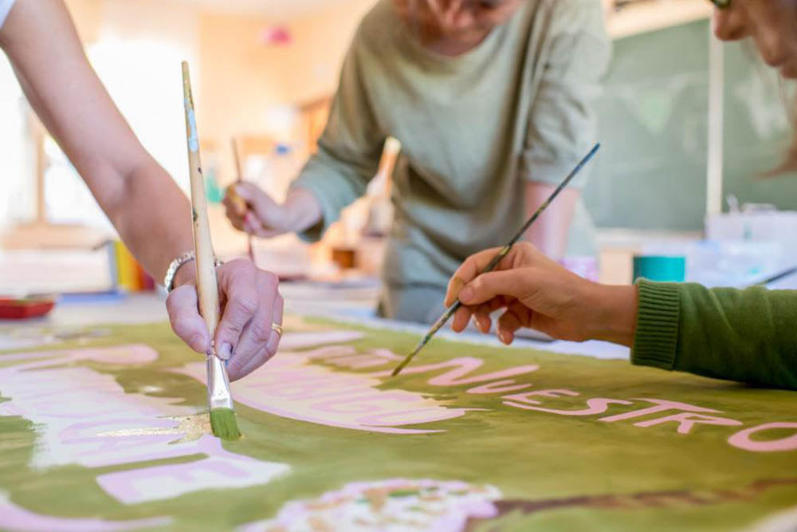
Query: The second paintbrush in hand at (x=497, y=258) — real length?
A. 13.5 cm B. 25.7 cm C. 7.0 cm
Result: B.
Query: distance the wide flat paintbrush at (x=208, y=275) and the silver beaded bracelet at (x=178, y=266)
A. 9.3 cm B. 18.9 cm
Result: A.
Query: How long is the wide flat paintbrush at (x=208, y=275) from one end to the other?
A. 25.9 cm B. 12.9 cm C. 103.6 cm D. 51.8 cm
Result: A.
